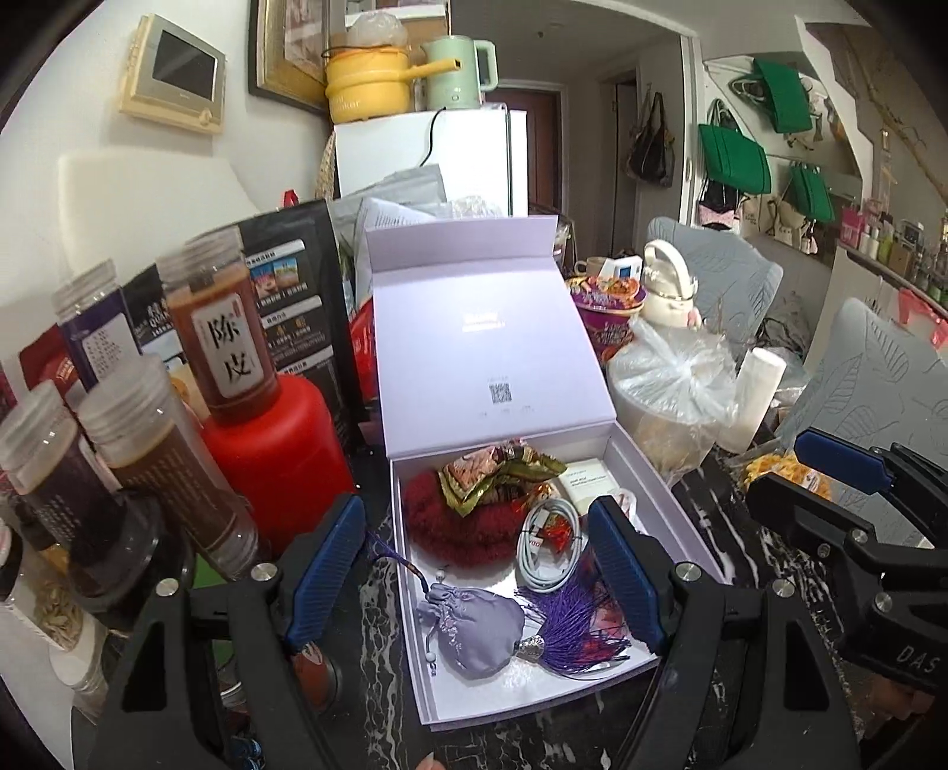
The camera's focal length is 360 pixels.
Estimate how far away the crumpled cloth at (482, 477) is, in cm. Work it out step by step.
Real span: about 8.2 cm
Opposite edges: (442, 495), (541, 453)
Span in the image = sqrt((541 - 442)^2 + (495 - 453)^2) = 108 px
Depth = focal length * real span / span in the image = 360 * 8.2 / 108 = 27.3 cm
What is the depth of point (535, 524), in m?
0.284
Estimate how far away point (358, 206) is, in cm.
49.3
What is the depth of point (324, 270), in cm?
29.7
